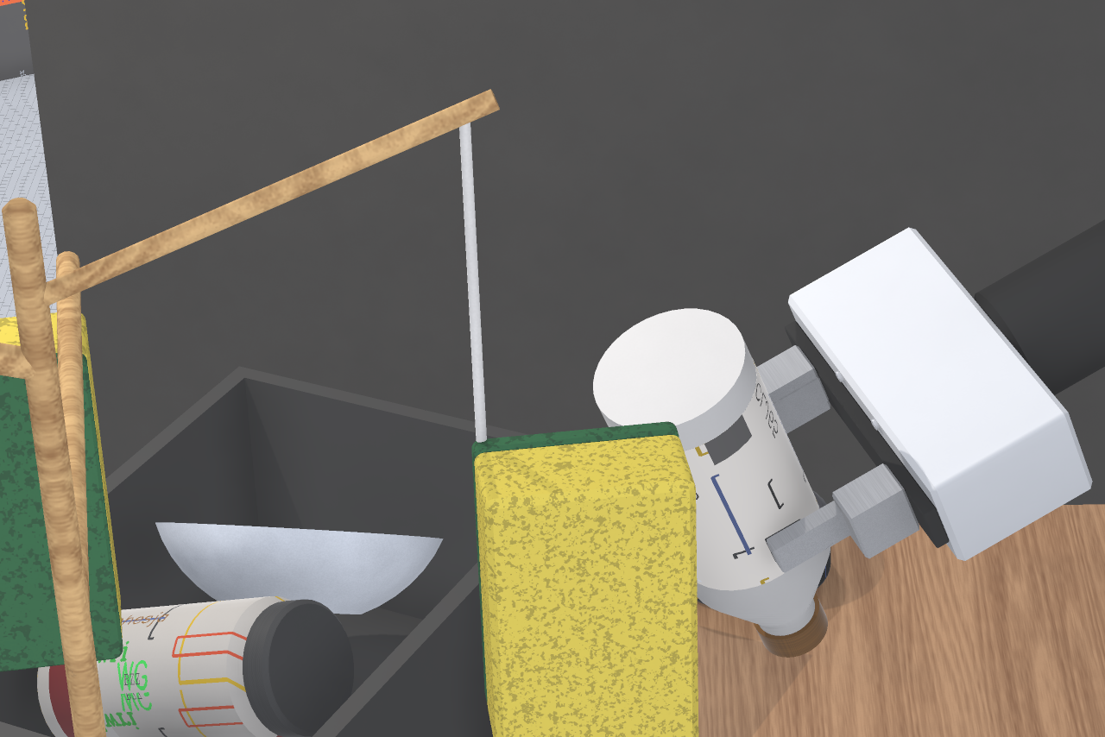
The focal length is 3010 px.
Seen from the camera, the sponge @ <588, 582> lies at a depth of 79 cm.
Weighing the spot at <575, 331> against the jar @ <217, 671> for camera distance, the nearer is the jar @ <217, 671>.
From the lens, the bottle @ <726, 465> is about 119 cm away.
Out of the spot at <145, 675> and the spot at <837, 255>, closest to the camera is the spot at <145, 675>.
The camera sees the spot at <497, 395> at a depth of 185 cm.
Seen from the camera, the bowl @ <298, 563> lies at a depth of 133 cm.
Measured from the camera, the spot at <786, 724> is 142 cm away.
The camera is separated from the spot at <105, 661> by 131 cm.
